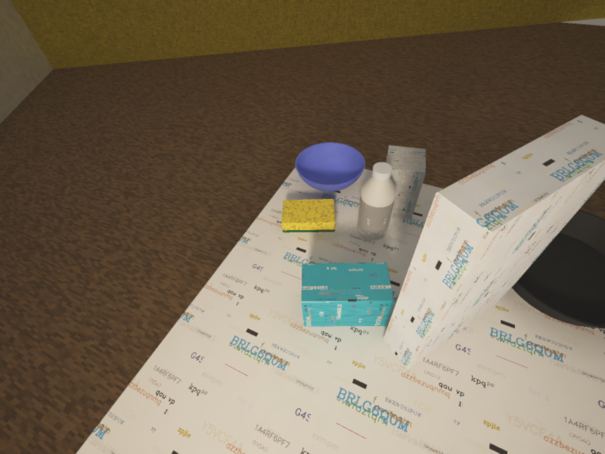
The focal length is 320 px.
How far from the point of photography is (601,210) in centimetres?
174.2

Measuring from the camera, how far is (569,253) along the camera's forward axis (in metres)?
0.563

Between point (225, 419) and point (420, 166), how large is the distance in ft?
1.618

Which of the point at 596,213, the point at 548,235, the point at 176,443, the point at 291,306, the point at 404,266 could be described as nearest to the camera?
the point at 548,235

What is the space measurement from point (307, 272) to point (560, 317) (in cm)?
37.4

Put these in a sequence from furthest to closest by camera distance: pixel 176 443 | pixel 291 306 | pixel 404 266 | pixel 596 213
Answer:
pixel 596 213, pixel 404 266, pixel 291 306, pixel 176 443

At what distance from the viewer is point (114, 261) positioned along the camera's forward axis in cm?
167.6

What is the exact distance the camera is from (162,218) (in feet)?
6.125

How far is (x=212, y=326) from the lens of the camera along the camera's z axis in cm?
51.0

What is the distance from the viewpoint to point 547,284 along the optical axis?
0.526m

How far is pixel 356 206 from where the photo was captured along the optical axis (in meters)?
0.670

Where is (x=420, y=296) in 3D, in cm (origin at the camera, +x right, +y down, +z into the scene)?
(12.6, 7.5, 34.3)

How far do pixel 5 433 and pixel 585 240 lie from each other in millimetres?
1863

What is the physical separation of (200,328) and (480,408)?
0.412 m

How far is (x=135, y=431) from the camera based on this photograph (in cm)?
41.9

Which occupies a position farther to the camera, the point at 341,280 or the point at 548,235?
the point at 341,280

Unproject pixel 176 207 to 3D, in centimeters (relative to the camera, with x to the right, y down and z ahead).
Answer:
(-75.7, -11.6, 192.0)

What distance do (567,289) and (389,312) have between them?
1.018ft

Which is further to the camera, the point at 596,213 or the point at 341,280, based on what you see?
the point at 596,213

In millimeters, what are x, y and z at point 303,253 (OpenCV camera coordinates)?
(2, 49, 597)

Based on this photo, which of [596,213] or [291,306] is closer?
[291,306]

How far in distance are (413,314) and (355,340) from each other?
141 millimetres

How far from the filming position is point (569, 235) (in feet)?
1.928
